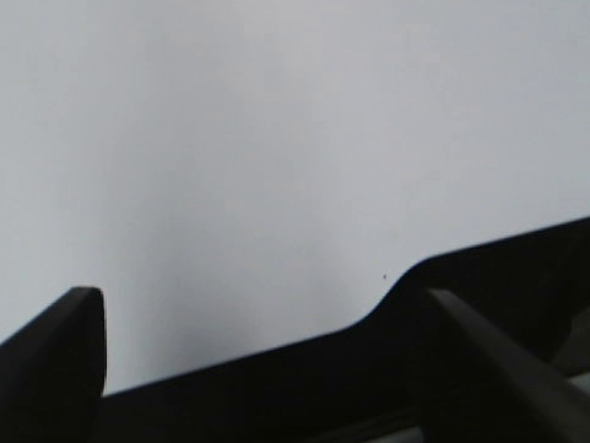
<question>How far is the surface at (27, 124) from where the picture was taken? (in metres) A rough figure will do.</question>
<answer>Somewhere near 0.31 m.</answer>
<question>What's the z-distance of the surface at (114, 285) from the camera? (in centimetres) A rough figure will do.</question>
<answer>31 cm.</answer>
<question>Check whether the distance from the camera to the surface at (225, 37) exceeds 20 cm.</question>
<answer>yes</answer>
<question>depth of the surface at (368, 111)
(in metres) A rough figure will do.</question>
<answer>Its depth is about 0.34 m.</answer>
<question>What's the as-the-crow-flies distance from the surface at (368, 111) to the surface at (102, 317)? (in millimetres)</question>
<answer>approx 253 mm</answer>
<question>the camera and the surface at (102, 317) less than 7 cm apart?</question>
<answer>no</answer>
